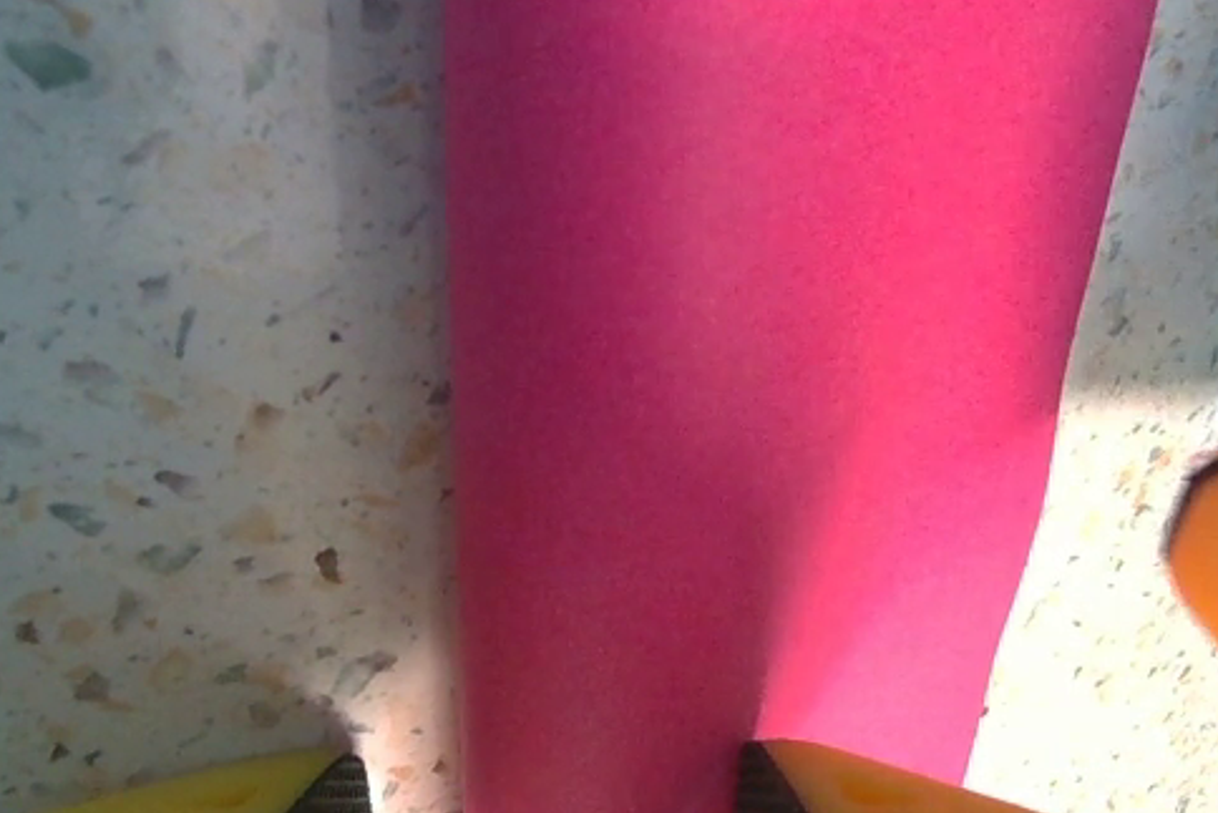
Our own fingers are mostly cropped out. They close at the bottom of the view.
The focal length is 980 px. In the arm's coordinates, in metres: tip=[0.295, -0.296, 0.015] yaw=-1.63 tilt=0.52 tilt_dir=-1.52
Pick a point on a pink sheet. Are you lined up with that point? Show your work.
Pink sheet: pixel (791, 84)
Where the gripper would land: (539, 784)
Gap right in the picture ≈ 0.022 m
Gap up in the picture ≈ 0.062 m
Picture right, in the arm's axes = (cos(yaw), sin(yaw)) = (cos(-1.63), sin(-1.63)) = (-0.059, -0.998)
Picture up, in the arm's axes = (-sin(yaw), cos(yaw)) = (0.998, -0.059)
Move = gap right * picture right + gap up * picture up = 0.022 * (-0.059, -0.998) + 0.062 * (0.998, -0.059) = (0.061, -0.026) m
Target = tip + move = (0.295, -0.296) + (0.061, -0.026) = (0.356, -0.322) m
Length of the move = sqrt(0.061^2 + (-0.026)^2) = 0.066 m
Lined up (within 0.02 m)? 0.066 >= 0.02, so no
